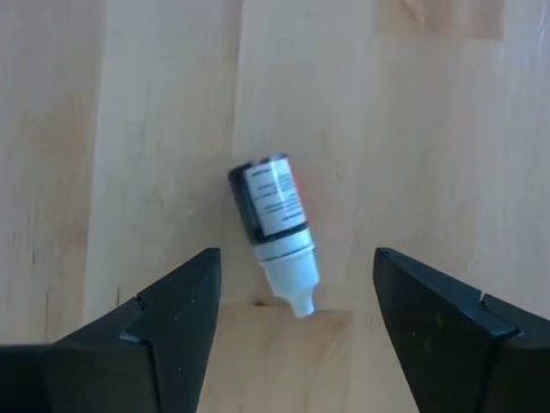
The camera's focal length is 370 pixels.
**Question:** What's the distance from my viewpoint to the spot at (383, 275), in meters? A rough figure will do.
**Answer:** around 0.10 meters

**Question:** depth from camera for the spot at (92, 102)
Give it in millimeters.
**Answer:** around 124 millimeters

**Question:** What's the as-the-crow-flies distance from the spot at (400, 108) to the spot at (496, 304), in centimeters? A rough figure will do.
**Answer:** around 7 centimeters

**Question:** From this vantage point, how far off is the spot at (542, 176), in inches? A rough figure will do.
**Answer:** around 5 inches

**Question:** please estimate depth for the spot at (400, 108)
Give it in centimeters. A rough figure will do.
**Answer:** around 12 centimeters

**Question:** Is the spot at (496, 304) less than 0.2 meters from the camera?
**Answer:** yes

